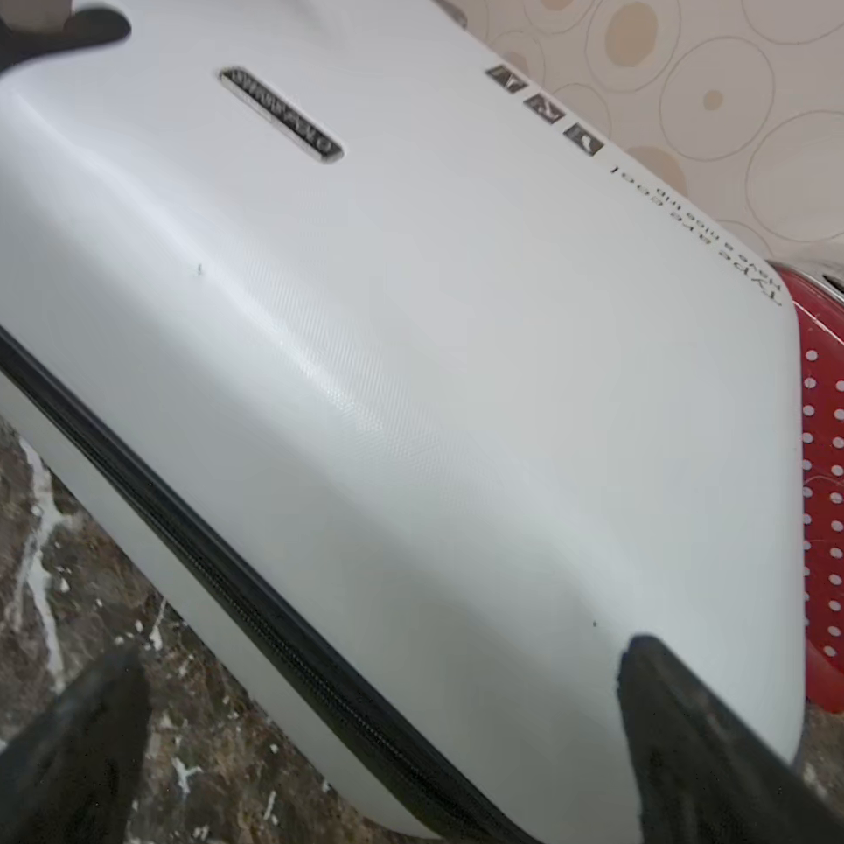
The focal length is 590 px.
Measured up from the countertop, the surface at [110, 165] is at 8 inches.
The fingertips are 9 inches off the countertop.
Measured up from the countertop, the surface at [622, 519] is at 8 inches.
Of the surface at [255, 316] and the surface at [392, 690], the surface at [255, 316] is higher.
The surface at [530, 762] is 6 inches above the countertop.
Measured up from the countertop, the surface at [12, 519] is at 0 inches.
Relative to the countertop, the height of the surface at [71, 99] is 8 inches.
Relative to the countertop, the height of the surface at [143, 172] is 8 inches.
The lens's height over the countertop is 13 inches.
